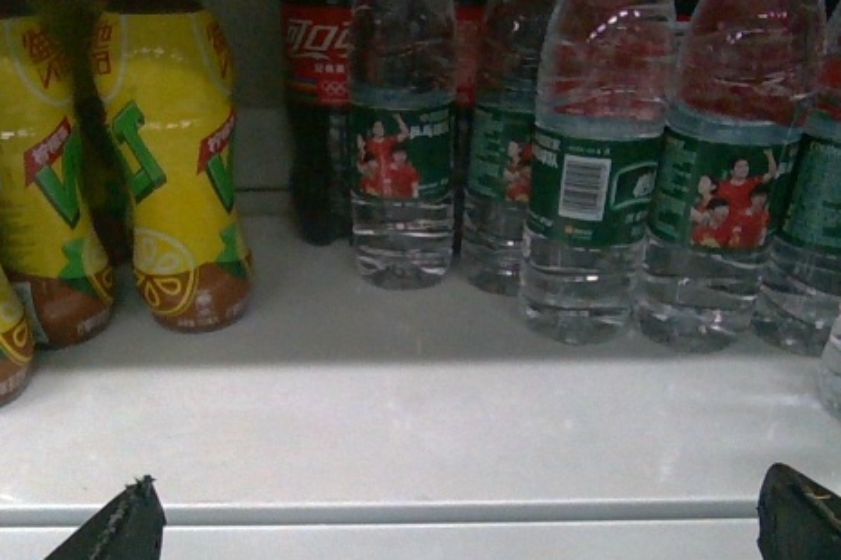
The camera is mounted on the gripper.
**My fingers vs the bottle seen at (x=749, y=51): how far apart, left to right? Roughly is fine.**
15 centimetres right

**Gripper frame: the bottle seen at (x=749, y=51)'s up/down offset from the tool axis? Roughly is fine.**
2 centimetres up

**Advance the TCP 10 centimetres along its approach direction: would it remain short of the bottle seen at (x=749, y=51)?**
yes

